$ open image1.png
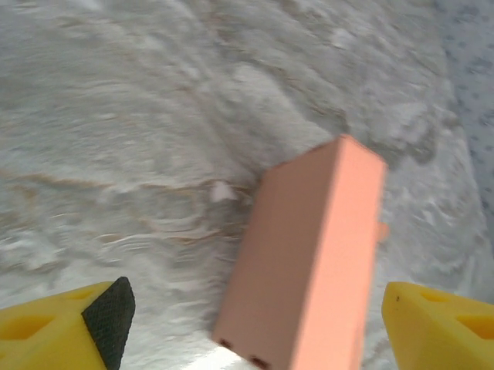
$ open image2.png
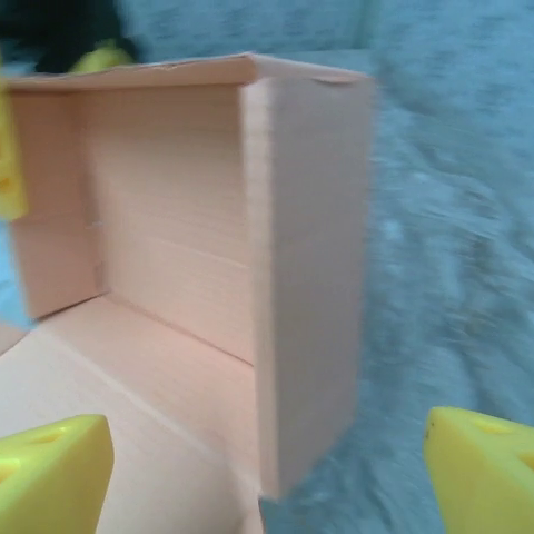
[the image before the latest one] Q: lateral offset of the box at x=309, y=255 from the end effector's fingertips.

0.032 m to the right to line up with the box at x=309, y=255.

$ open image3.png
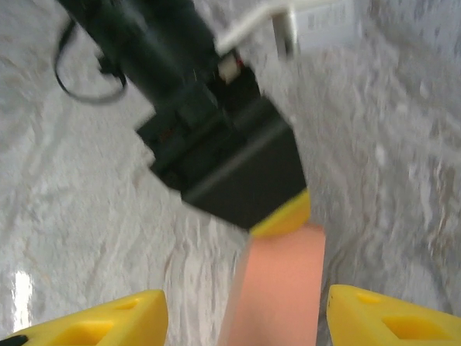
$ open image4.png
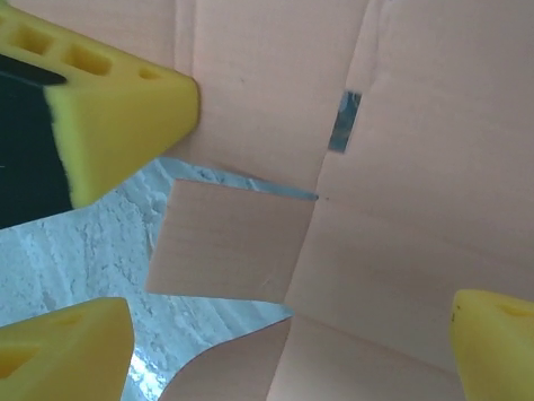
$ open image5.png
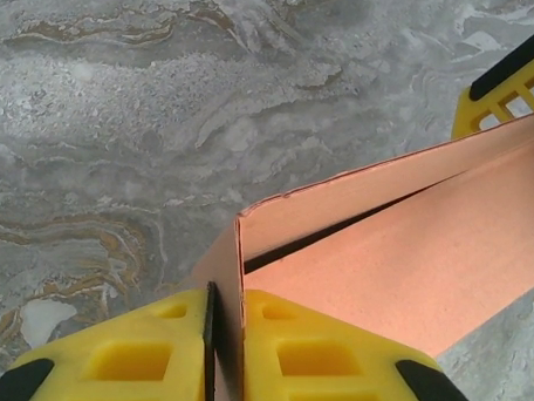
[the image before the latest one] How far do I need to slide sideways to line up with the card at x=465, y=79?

0.040 m to the right to line up with the card at x=465, y=79.

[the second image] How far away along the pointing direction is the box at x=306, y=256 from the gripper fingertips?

I'd say 0.018 m.

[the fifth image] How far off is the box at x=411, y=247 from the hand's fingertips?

Roughly 0.061 m.

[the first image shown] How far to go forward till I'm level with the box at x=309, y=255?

Around 0.073 m forward.

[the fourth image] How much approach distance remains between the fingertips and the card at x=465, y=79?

Around 0.026 m to go.

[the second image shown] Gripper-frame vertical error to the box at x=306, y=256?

Jog 0.033 m up.

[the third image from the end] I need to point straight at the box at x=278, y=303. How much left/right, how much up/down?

Adjust 0.017 m to the right and 0.048 m down.

